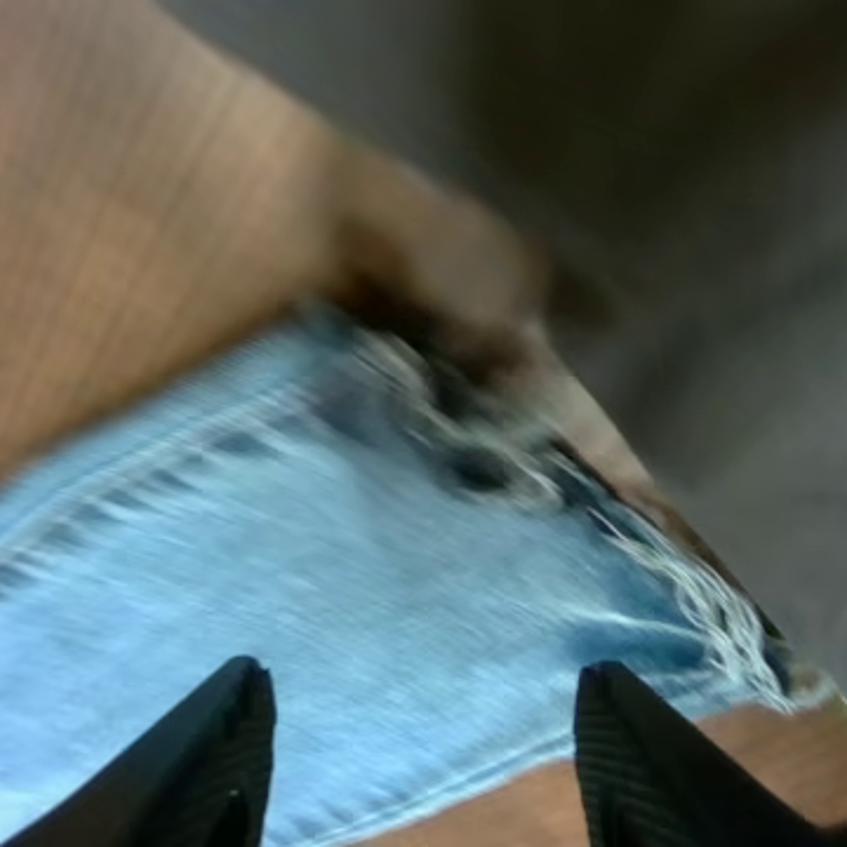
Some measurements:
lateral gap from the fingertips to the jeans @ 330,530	1.8 cm to the left
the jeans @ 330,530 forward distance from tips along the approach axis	5.5 cm
